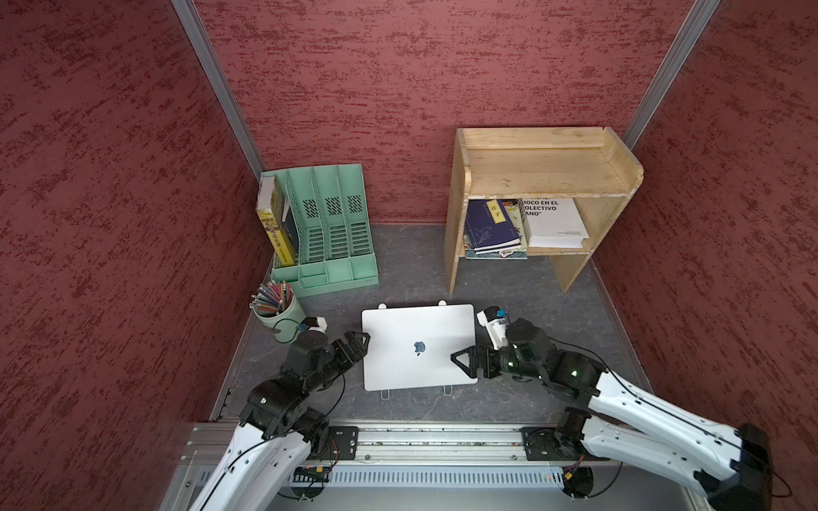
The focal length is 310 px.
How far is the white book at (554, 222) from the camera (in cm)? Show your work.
Endpoints: (524, 222), (584, 222)
Physical size ~ 17.4 cm
Size in the image = 584 - 524 = 60 px
Depth = focal length * physical size / size in the image = 310 * 17.4 / 60 = 89.9 cm
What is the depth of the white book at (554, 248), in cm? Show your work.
Endpoints: (528, 248), (581, 248)
Physical size ~ 15.3 cm
Size in the image = 581 - 528 = 53 px
Depth = focal length * physical size / size in the image = 310 * 15.3 / 53 = 89.5 cm
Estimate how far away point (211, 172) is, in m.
0.834
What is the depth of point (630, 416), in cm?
48.6
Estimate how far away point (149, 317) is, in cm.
64.2
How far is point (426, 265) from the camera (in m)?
1.113
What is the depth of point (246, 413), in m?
0.499
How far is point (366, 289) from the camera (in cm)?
104.9
